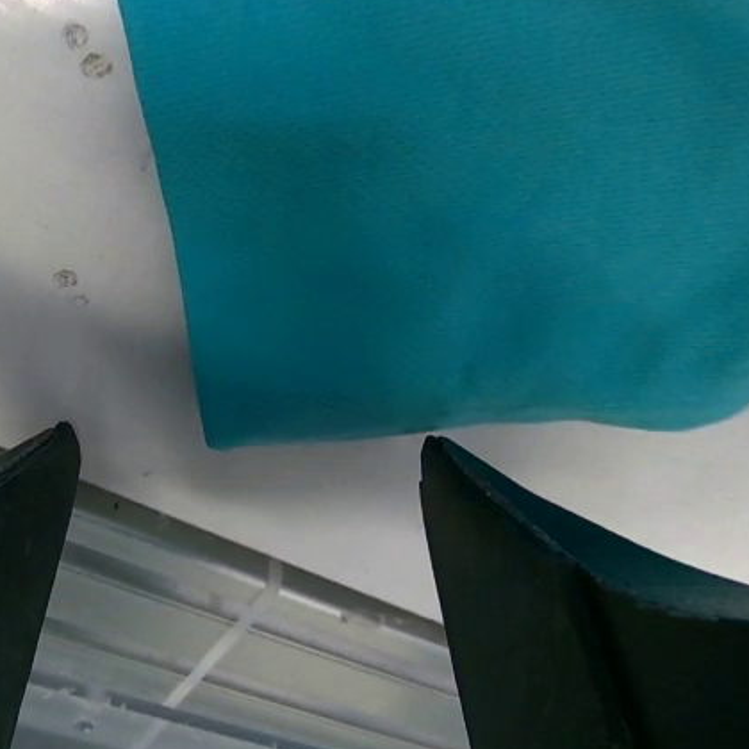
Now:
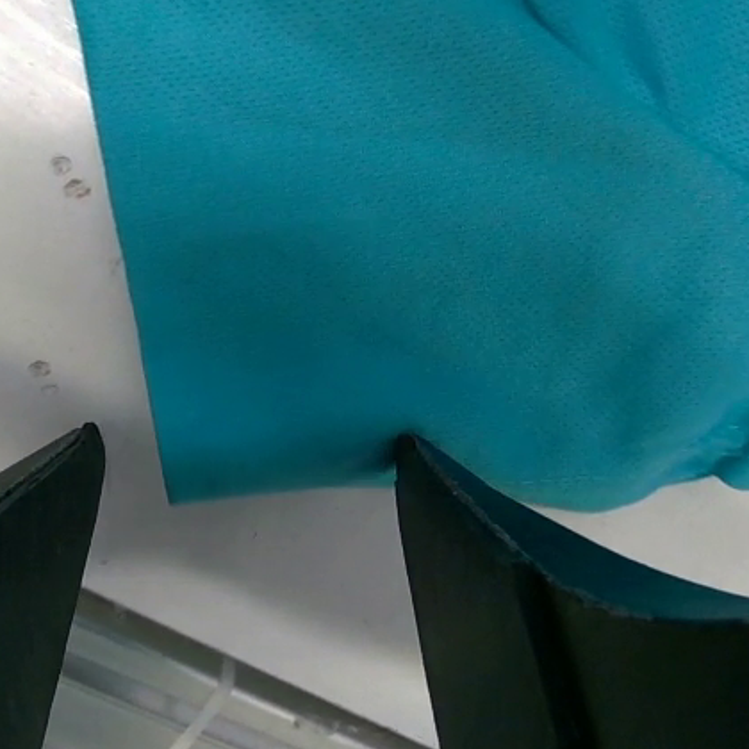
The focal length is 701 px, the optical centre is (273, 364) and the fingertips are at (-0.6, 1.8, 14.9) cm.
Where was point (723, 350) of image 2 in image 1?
out of view
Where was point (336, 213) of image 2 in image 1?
[410, 91]
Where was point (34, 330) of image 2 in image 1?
[55, 235]
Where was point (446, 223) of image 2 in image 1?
[544, 104]
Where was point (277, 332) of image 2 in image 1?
[333, 236]
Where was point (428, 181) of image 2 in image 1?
[528, 49]
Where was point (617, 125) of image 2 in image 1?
out of view
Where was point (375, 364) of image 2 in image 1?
[445, 272]
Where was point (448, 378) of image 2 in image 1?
[529, 288]
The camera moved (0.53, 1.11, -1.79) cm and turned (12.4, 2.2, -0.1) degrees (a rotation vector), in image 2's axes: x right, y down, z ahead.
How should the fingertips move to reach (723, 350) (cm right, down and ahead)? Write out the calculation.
Same point in image 1: out of view, so can't triangulate
Estimated depth ≈ 14.5 cm
Right of the camera = (x - centre x) * depth / focal length = (723 - 273) * 14.5 / 701 = 9.3 cm
Down from the camera = (y - centre y) * depth / focal length = (350 - 364) * 14.5 / 701 = -0.3 cm
From the fingertips = (right, down, depth) - fingertips = (9.3, -0.3, 14.5) - (-0.6, 1.8, 14.9) = (9.9, -2.1, -0.4) cm
Between the fingers? no
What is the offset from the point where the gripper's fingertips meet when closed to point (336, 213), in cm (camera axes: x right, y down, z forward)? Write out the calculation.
Same point in image 1: (410, 91)
Lens distortion: small
Without the rotation = (410, 91) rotated by (-12.4, -2.2, 0.1) degrees = (376, 256)
Parallax in y = 256 - 213 = 43 px
Pixels from centre = 256 - 364 = -108 px
Depth = (focal length * move down - pixels from centre * move ahead) / parallax = (701 * 1.11 - (-108) * (-1.79)) / 43 = (778.11 - 193.32) / 43 = 584.79 / 43 = 13.6 cm
Right of the camera = (x - centre x) * depth / focal length = (336 - 273) * 13.6 / 701 = 1.2 cm
Down from the camera = (y - centre y) * depth / focal length = (213 - 364) * 13.6 / 701 = -2.9 cm
From the fingertips = (right, down, depth) - fingertips = (1.2, -2.9, 13.6) - (-0.6, 1.8, 14.9) = (1.8, -4.7, -1.3) cm
Between the fingers? no
